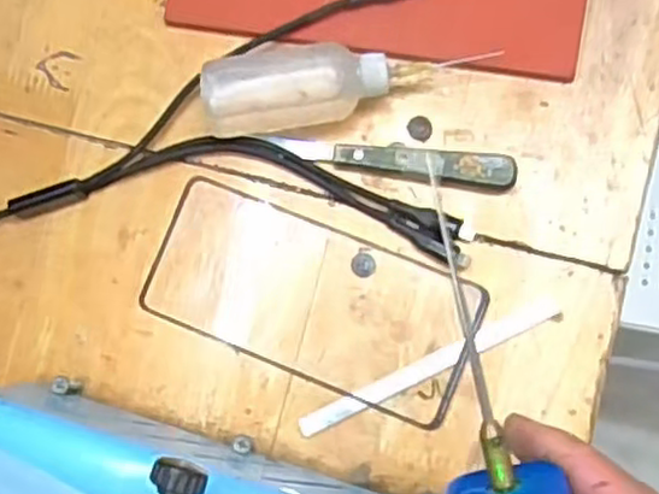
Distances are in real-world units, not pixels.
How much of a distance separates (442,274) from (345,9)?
13.3 centimetres

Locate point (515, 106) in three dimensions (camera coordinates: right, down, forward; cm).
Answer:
(8.8, -6.7, 39.1)

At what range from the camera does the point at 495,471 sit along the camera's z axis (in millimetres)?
239

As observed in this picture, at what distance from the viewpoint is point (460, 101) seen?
39.4cm

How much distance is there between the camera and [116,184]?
0.401 meters

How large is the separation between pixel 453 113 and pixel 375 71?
0.047m

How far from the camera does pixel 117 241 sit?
0.400 m

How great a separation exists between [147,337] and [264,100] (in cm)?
12.7

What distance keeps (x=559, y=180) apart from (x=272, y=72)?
14.3cm

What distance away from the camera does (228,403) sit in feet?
1.275

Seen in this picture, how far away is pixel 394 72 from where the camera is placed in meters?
0.376

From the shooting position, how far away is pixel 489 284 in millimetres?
383

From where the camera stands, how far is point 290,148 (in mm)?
395

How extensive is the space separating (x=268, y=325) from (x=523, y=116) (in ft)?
0.516

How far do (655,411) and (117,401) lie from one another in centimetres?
81.1

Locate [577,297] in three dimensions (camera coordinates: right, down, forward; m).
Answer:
(0.115, 0.023, 0.381)

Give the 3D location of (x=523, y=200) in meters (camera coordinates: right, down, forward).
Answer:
(0.091, -0.022, 0.387)

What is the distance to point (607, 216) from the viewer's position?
1.255ft
